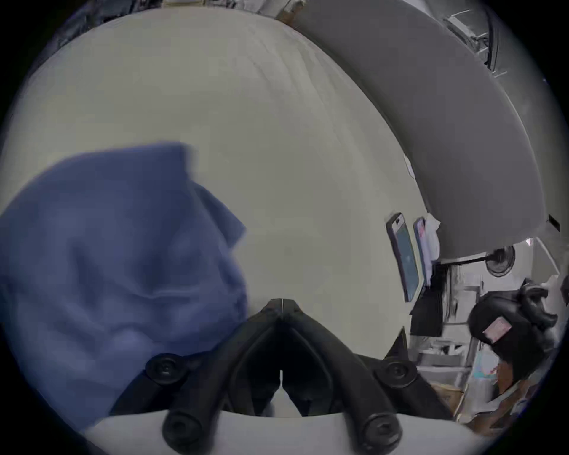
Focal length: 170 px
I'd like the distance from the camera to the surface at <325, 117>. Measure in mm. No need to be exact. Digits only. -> 212
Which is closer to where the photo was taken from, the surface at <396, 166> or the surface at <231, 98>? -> surface at <231, 98>
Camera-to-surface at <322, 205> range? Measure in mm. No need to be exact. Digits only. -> 158
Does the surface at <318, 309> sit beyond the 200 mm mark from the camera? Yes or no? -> No.
